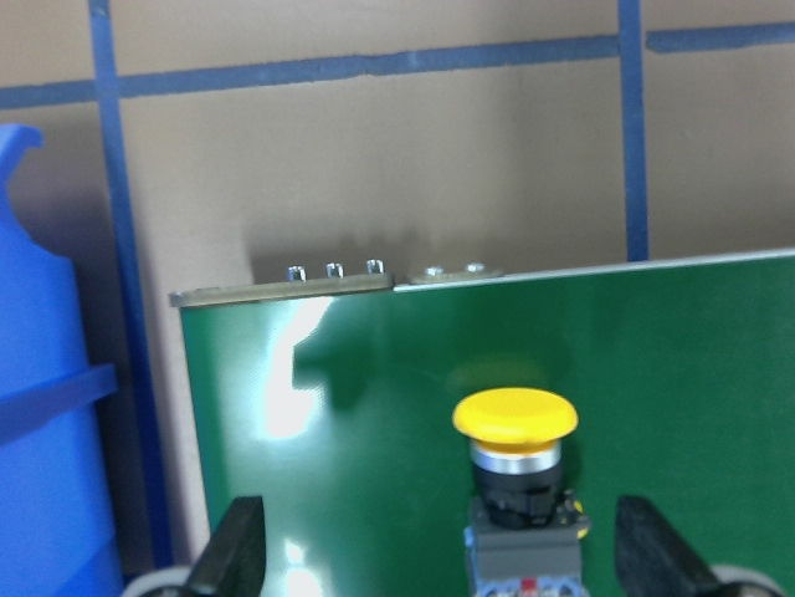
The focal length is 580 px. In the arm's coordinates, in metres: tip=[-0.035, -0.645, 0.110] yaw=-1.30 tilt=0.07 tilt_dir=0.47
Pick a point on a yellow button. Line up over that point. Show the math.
Yellow button: at (512, 419)
Spot straight below the gripper: (438, 453)
Error right in the picture ≈ 0.026 m
Error up in the picture ≈ 0.014 m
Picture right, in the arm's axes = (cos(yaw), sin(yaw)) = (cos(-1.30), sin(-1.30)) = (0.267, -0.964)
Picture up, in the arm's axes = (-sin(yaw), cos(yaw)) = (0.964, 0.267)
Move = error right × picture right + error up × picture up = 0.026 × (0.267, -0.964) + 0.014 × (0.964, 0.267) = (0.020, -0.021) m
Goal = tip + move = (-0.035, -0.645) + (0.020, -0.021) = (-0.015, -0.666) m
Distance to move = √(0.020² + (-0.021)²) = 0.029 m
Lined up before the move (within 0.02 m)? 0.029 ≥ 0.02, so no
